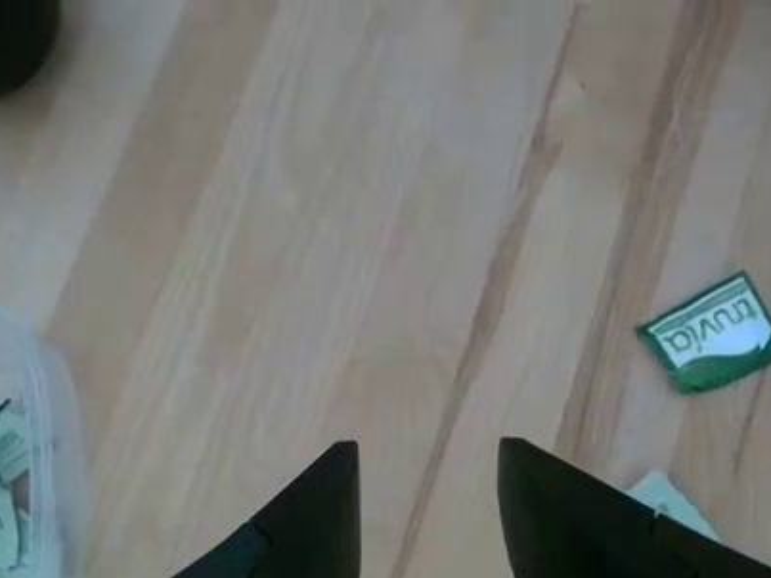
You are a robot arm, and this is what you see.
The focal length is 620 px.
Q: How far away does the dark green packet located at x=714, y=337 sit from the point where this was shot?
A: approximately 0.255 m
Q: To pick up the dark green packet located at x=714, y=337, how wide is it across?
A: approximately 0.050 m
